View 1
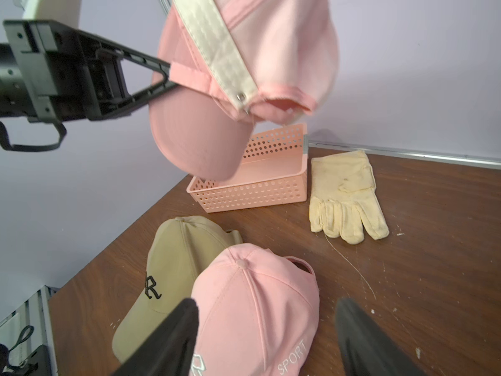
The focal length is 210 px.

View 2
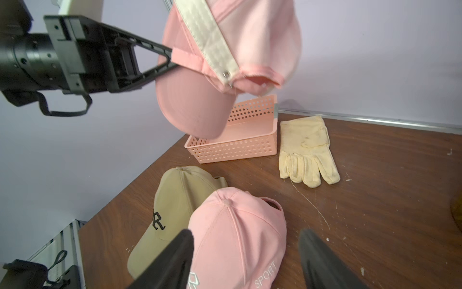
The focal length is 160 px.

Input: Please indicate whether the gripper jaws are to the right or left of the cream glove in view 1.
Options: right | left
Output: left
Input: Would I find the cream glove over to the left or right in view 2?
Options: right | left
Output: right
